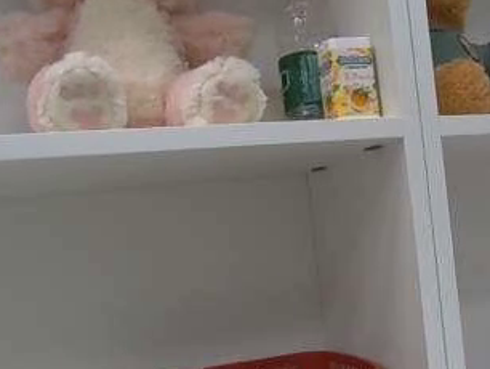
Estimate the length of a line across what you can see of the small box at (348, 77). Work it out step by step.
Actual size ≈ 5.0 cm
Opposite edges: (321, 81), (375, 74)
Size in the image = sqrt((375 - 321)^2 + (81 - 74)^2) = 54 px
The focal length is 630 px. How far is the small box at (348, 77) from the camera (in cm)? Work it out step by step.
Depth = focal length * actual size / size in the image = 630 * 5.0 / 54 = 58.3 cm
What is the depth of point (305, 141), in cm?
51.6
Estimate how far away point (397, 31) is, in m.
0.546
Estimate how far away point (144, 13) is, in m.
0.578
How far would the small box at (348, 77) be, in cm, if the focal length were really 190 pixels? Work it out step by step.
Depth = focal length * actual size / size in the image = 190 * 5.0 / 54 = 17.6 cm
